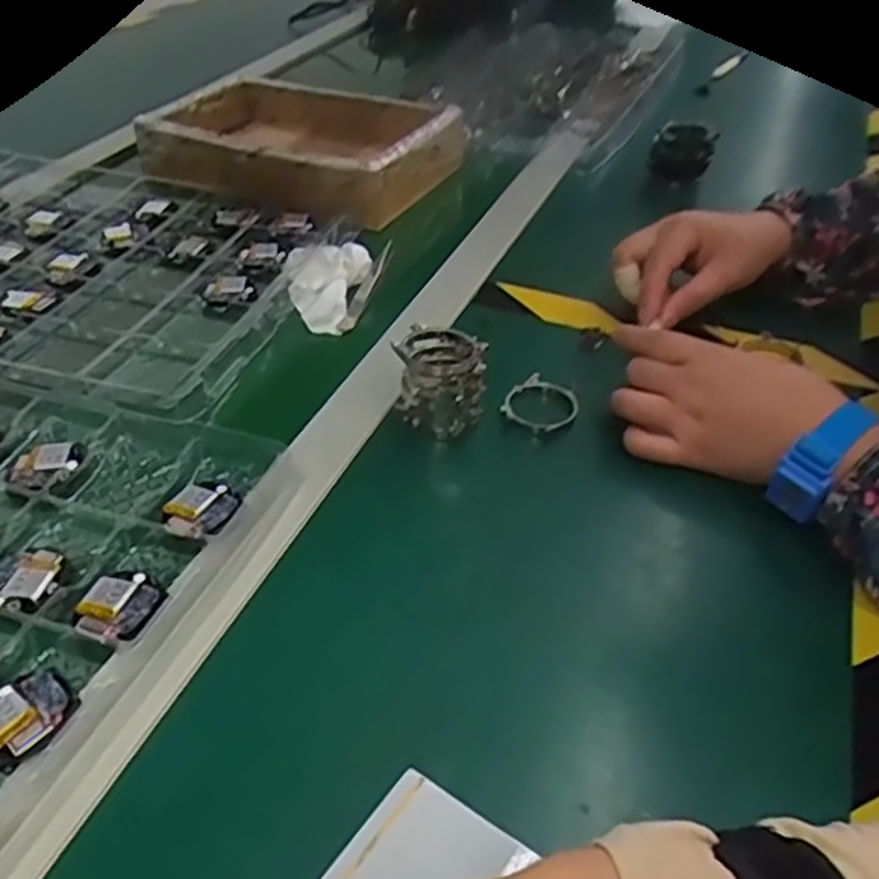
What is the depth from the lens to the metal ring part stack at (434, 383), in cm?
52.4
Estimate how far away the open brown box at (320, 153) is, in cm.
83.0
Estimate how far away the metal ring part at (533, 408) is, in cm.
54.0
